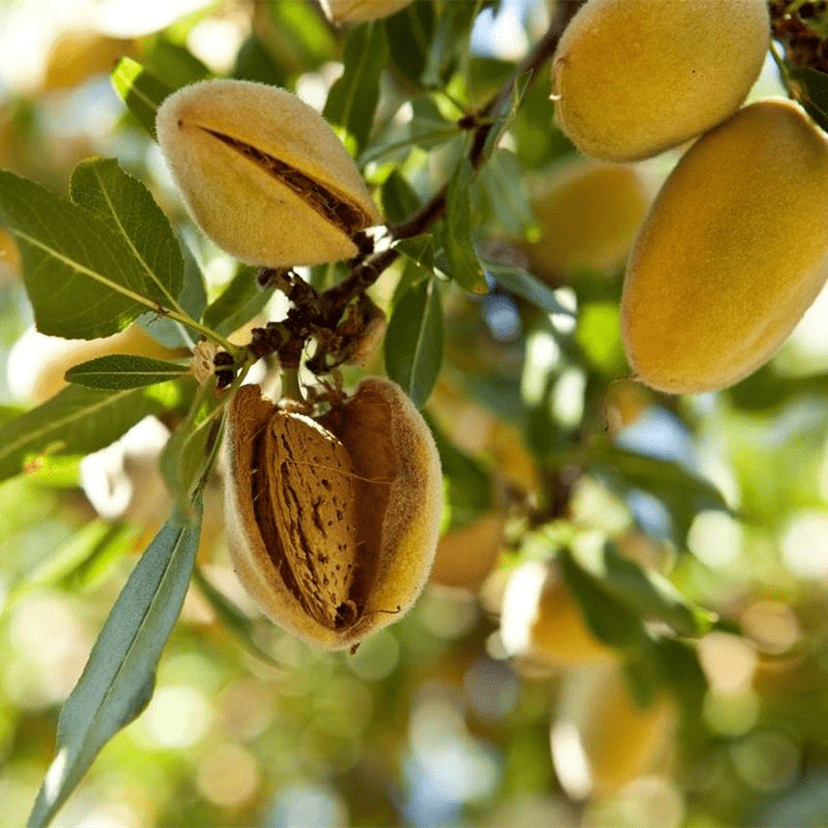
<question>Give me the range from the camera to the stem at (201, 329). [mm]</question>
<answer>Approx. 304 mm.</answer>
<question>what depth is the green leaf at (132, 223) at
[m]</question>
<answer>Approx. 0.300 m.</answer>
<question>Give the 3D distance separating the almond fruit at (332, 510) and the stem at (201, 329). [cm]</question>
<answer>Approx. 3.7 cm.</answer>
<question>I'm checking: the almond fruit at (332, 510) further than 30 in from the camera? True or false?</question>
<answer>False.</answer>
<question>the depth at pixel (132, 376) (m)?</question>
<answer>Approx. 0.301 m.</answer>
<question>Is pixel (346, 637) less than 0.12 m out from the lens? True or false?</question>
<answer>False.</answer>
